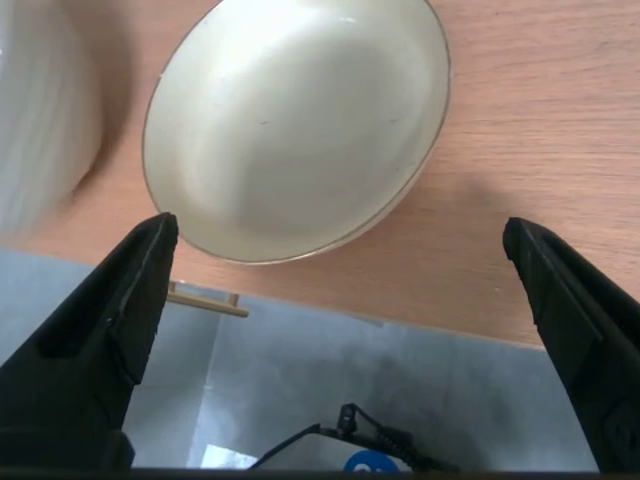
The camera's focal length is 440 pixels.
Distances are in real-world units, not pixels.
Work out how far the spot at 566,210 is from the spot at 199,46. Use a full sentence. A straight line from the spot at 566,210 to the spot at 199,46 would be 19.0 centimetres long.
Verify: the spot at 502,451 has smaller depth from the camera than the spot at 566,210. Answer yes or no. no
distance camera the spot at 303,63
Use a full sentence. The spot at 303,63 is at a depth of 22.9 centimetres.
